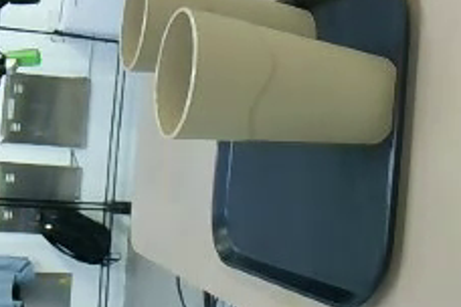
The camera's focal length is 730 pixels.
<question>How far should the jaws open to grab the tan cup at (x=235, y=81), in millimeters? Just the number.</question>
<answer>72</answer>
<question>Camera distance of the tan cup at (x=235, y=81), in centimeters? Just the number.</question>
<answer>44.4</answer>
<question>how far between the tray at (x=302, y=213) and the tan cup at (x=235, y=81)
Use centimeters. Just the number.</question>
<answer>21.4</answer>
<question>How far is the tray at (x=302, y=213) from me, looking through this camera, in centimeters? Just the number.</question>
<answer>63.7</answer>
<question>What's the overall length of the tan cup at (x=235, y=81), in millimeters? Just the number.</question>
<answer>167</answer>
